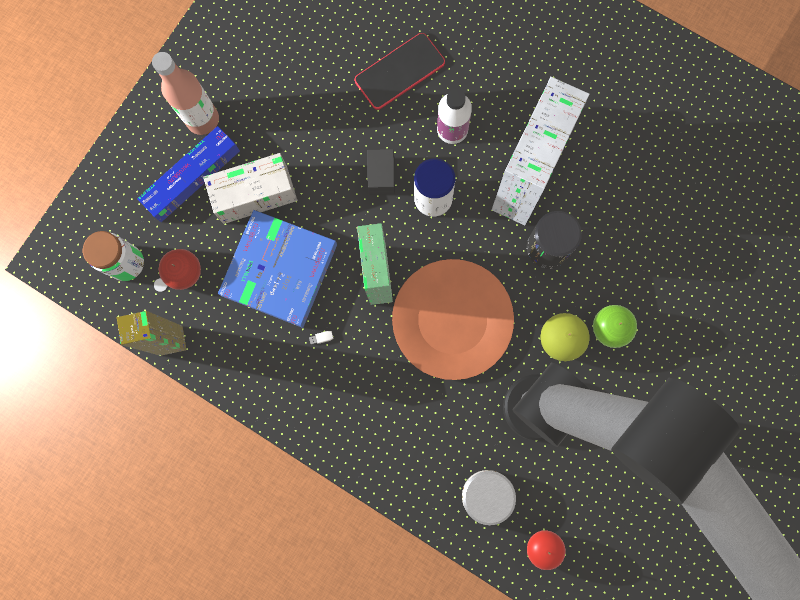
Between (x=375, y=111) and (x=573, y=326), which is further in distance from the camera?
(x=375, y=111)

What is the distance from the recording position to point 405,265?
1403 mm

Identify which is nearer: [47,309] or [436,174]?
[436,174]

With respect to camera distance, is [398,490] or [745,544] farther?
[398,490]

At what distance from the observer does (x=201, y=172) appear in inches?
55.00

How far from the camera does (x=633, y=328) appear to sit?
132.1 cm

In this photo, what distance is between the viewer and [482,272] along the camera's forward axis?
138.4 cm

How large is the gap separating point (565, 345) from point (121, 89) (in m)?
1.603

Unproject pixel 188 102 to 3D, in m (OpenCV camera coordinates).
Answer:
(-0.339, -0.317, 1.312)

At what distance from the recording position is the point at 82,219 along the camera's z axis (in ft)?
4.686

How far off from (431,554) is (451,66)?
124.9cm

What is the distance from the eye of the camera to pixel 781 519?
4.347ft

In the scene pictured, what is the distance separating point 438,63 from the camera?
4.753ft

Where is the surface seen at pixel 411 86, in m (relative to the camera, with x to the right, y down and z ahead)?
(0.020, -0.377, 1.445)

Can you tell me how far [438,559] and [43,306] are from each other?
125.5cm

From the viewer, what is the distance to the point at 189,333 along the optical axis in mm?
1393

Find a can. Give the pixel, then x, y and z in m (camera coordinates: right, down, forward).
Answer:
(554,239), at (0.244, -0.096, 1.292)

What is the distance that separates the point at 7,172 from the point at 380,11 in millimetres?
1344
